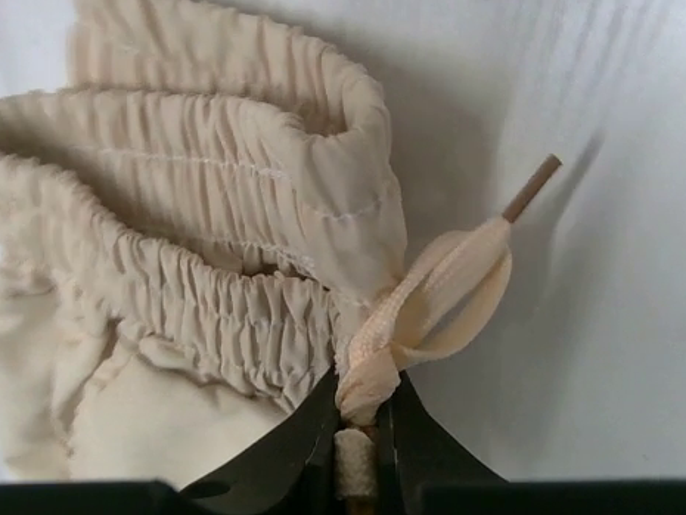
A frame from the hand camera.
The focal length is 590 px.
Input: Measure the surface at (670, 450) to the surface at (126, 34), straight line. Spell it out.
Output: Seven inches.
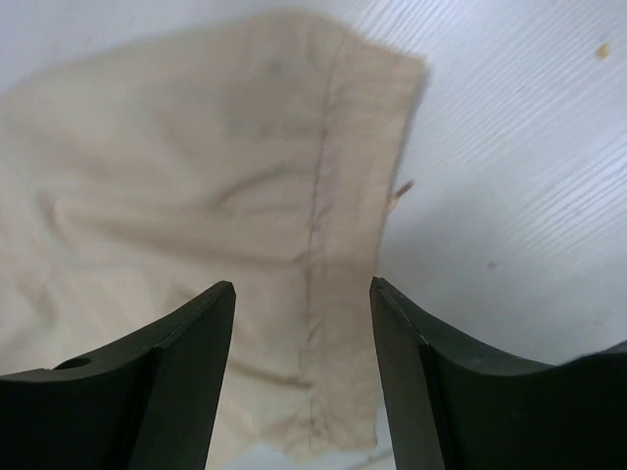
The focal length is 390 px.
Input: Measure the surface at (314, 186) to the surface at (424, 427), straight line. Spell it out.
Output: Eight inches.
